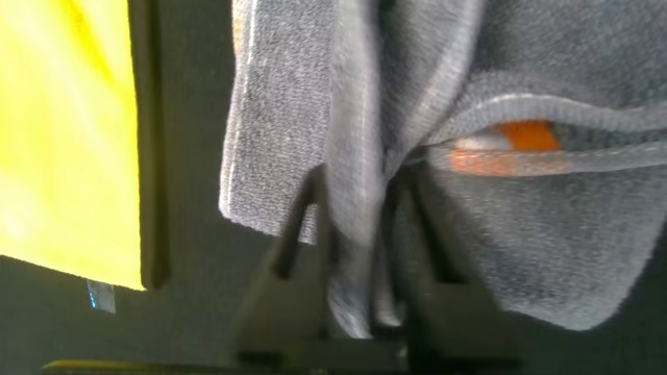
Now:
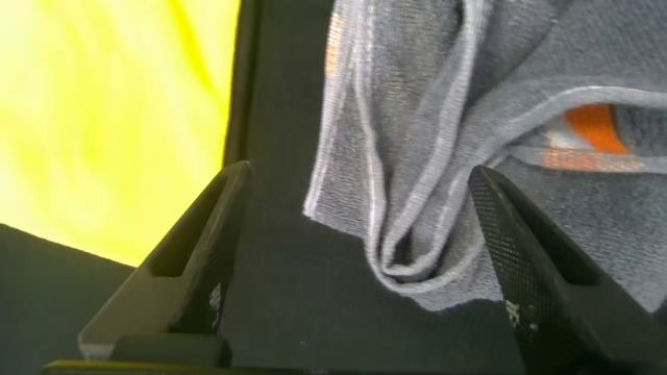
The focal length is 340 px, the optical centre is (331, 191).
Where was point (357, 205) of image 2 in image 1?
[275, 206]
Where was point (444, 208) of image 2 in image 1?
[364, 205]
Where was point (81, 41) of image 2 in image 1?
out of view
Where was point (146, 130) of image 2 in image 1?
[55, 128]
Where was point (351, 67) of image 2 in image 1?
[251, 45]
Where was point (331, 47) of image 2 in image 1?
[236, 20]
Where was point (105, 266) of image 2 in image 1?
[44, 268]
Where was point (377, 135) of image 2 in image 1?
[288, 124]
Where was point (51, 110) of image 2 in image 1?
out of view
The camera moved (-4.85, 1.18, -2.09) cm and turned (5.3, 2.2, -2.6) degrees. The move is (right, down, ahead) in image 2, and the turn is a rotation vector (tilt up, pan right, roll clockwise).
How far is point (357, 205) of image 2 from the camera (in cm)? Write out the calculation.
Same point in image 1: (275, 206)
Lens distortion: small
Without the rotation = (275, 206) rotated by (-5.3, -2.2, 2.6) degrees = (260, 235)
Shift in x = 260 - 357 = -97 px
Pixels from centre = 260 - 331 = -71 px
Depth = (focal length * move right - pixels from centre * move ahead) / shift = (340 * (-4.85) - (-71) * (-2.09)) / (-97) = (-1649 - 148.39) / (-97) = -1797.39 / (-97) = 18.5 cm
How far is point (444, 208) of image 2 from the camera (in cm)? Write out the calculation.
Same point in image 1: (364, 205)
Lens distortion: small
Without the rotation = (364, 205) rotated by (-5.3, -2.2, 2.6) degrees = (350, 238)
Shift in x = 350 - 444 = -94 px
Pixels from centre = 350 - 331 = 19 px
Depth = (focal length * move right - pixels from centre * move ahead) / shift = (340 * (-4.85) - 19 * (-2.09)) / (-94) = (-1649 - (-39.71)) / (-94) = -1609.29 / (-94) = 17.1 cm
